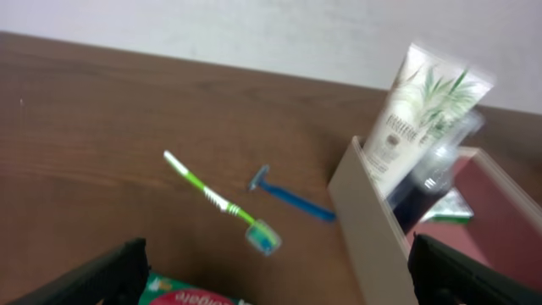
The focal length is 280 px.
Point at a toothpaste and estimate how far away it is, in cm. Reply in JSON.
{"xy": [439, 88], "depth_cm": 23.6}
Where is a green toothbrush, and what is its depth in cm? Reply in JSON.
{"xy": [262, 236], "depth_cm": 29.5}
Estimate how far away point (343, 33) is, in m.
0.572
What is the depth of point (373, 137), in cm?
29.5
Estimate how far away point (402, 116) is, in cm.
26.2
